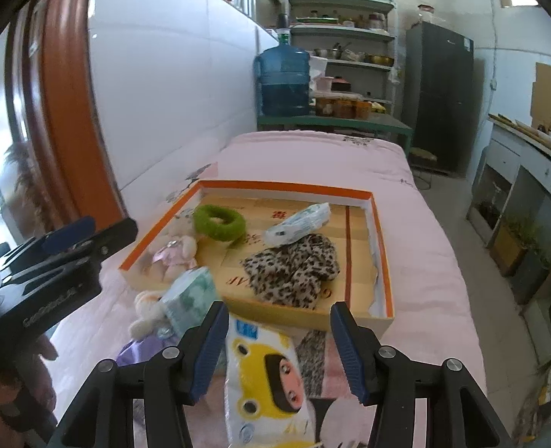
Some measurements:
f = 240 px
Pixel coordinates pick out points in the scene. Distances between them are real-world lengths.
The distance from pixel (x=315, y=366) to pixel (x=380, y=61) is 235.3 centimeters.
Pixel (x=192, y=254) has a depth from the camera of 25.3 centimeters.
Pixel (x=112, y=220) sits 32.6 centimeters from the camera.
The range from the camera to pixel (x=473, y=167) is 166.5 centimeters.
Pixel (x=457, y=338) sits 16.9 centimeters from the camera.
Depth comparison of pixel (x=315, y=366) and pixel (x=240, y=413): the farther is pixel (x=315, y=366).
